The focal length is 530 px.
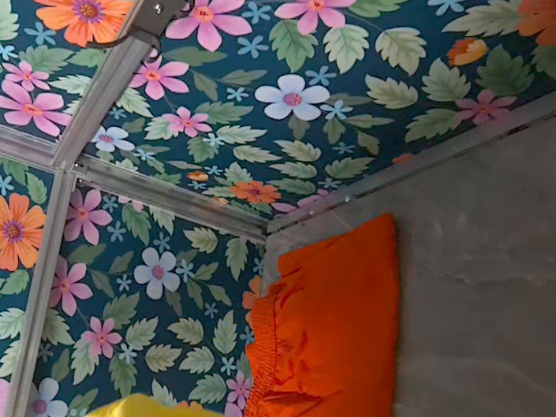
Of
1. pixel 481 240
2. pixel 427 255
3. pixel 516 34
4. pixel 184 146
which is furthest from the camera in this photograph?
pixel 184 146

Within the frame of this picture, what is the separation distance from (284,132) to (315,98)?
3.22 inches

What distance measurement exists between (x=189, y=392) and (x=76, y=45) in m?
0.584

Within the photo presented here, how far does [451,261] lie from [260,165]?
31.9 cm

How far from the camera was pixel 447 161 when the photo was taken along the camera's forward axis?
715 millimetres

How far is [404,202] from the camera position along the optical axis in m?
0.748

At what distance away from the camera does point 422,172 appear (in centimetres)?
74.6

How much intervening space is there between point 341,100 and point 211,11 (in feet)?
0.654

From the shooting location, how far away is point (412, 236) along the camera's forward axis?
2.348 feet

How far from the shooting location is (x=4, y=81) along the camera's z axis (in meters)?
0.679

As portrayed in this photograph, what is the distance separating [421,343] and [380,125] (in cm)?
25.8

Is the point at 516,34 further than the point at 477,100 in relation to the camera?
No

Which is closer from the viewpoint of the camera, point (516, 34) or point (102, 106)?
point (516, 34)

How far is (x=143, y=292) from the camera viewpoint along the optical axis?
3.009 ft

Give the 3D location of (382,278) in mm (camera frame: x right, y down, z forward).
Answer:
(123, 87, 703)

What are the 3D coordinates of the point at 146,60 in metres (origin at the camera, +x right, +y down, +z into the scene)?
(-0.157, -0.161, 0.632)

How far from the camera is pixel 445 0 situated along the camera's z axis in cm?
55.3

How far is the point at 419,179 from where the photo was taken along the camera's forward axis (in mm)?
741

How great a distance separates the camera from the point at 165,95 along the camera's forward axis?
2.308ft

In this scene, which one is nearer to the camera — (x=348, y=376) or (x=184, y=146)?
(x=348, y=376)

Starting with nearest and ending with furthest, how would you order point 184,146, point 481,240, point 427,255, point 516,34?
point 516,34 → point 481,240 → point 427,255 → point 184,146

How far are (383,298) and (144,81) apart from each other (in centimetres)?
39.2

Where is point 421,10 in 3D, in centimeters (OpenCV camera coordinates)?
(12.3, -16.6, 56.4)
